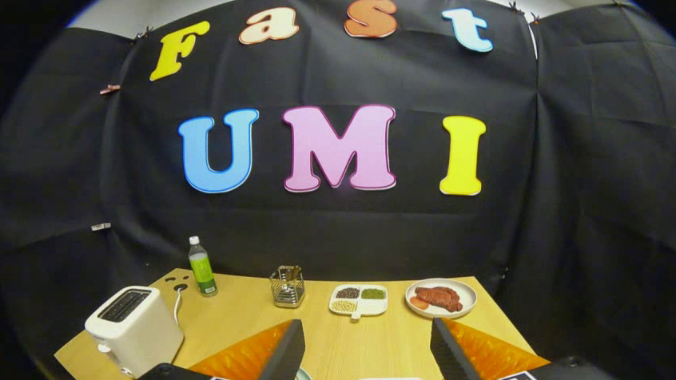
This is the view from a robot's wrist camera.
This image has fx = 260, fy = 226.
Along the camera's viewing axis, the point at (524, 283) is 82 cm out.
The camera sees the wooden table located at (363, 353) at a depth of 45 cm.
From the viewpoint of this photo, the green bottle located at (200, 266) is 70 cm away.
From the lens, the white divided dish located at (358, 298) is about 66 cm away.
